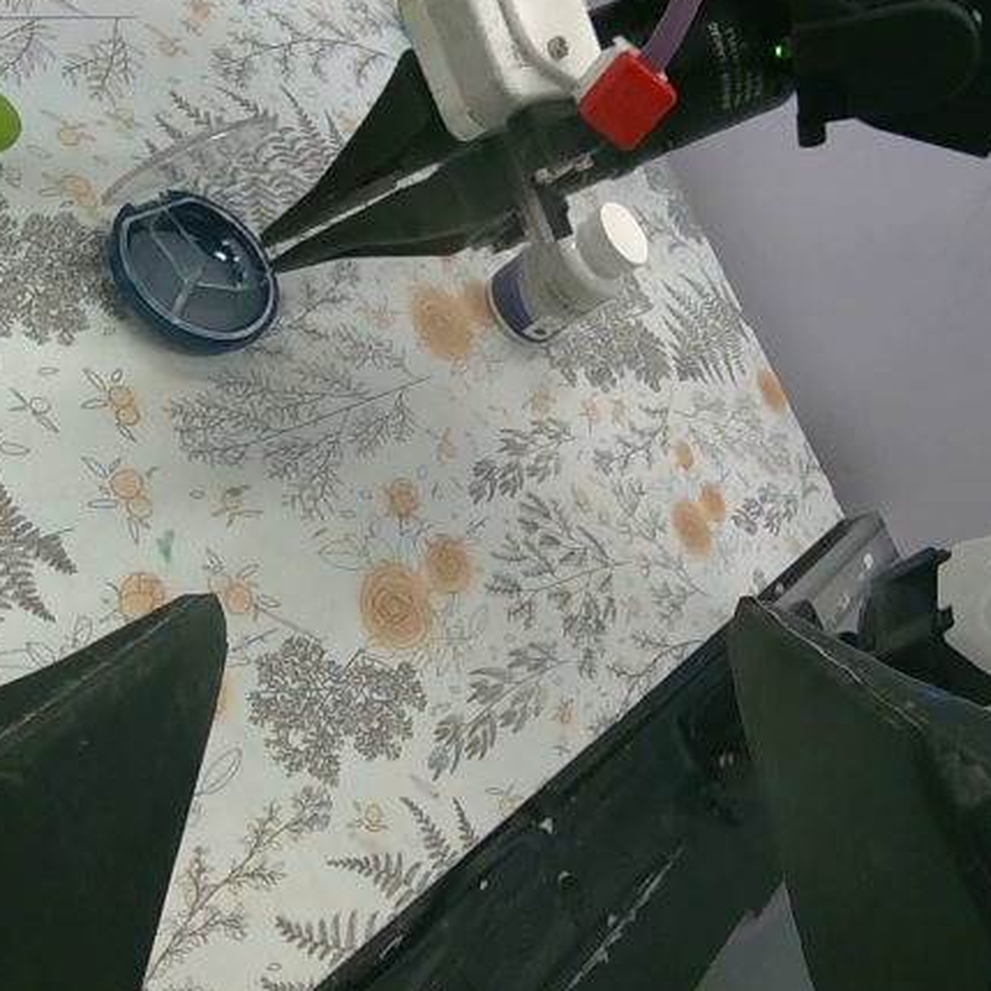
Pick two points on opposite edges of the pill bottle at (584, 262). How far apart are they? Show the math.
Physical size ~ 9.5 cm
Edge pixels: (497, 320), (640, 226)
Size in the image = sqrt((640 - 497)**2 + (320 - 226)**2) = 171 px
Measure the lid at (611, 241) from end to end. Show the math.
Physical size ~ 3.7 cm
Edge pixels: (590, 215), (633, 269)
Size in the image = sqrt((633 - 590)**2 + (269 - 215)**2) = 69 px
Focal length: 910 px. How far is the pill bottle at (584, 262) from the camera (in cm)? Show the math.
Depth = focal length * physical size / size in the image = 910 * 9.5 / 171 = 50.6 cm
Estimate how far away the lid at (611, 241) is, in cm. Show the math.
Depth = focal length * physical size / size in the image = 910 * 3.7 / 69 = 48.8 cm
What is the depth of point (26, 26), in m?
0.38
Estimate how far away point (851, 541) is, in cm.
76.0
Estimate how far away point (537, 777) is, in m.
0.43
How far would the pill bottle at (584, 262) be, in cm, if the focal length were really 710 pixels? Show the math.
Depth = focal length * physical size / size in the image = 710 * 9.5 / 171 = 39.4 cm
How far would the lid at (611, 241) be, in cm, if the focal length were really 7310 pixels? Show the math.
Depth = focal length * physical size / size in the image = 7310 * 3.7 / 69 = 392.0 cm
